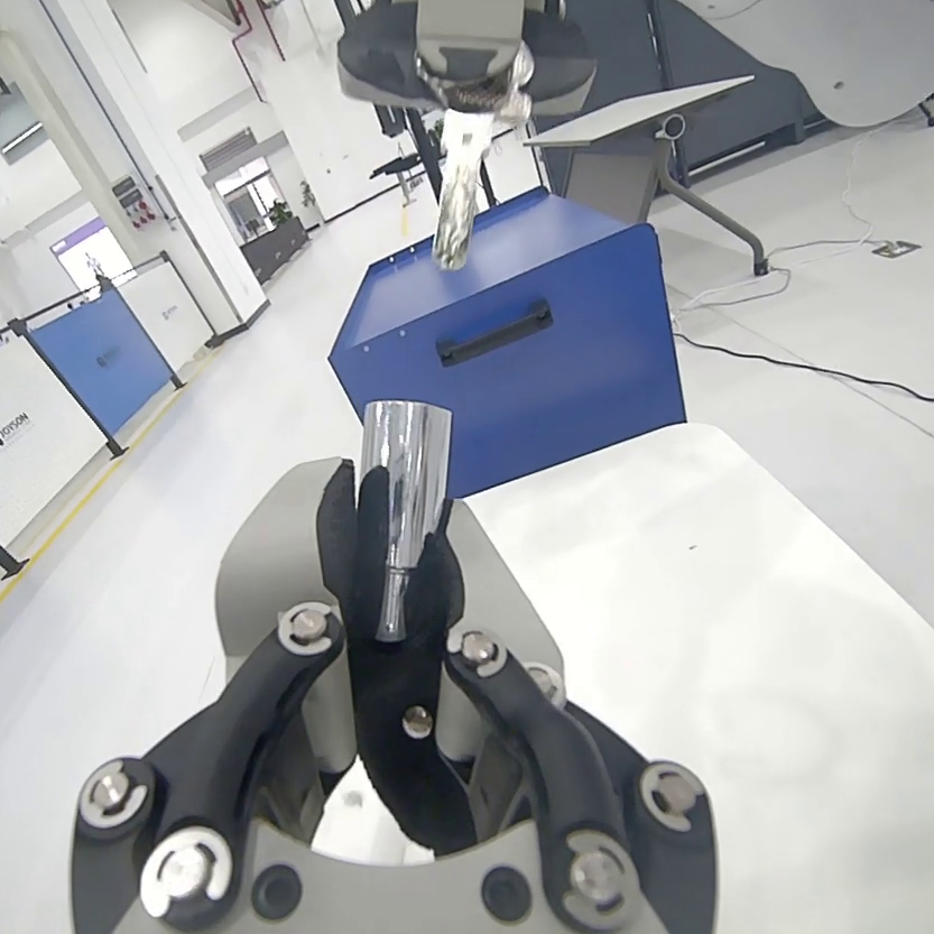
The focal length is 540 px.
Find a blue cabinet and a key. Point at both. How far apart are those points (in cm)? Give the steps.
Blue cabinet: pixel (521, 360), depth ≈ 66.7 cm
Key: pixel (456, 188), depth ≈ 11.1 cm
Gap in the image plane ≈ 18.7 cm
Depth gap = 66.7 - 11.1 = 55.6 cm
Total distance = √(gap in the image plane² + depth gap²) = √(18.7² + 55.6²) = 58.7 cm
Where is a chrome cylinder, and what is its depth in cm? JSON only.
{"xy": [404, 497], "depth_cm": 10.8}
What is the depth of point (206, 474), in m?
3.023
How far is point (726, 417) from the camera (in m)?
1.586
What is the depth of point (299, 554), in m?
0.097
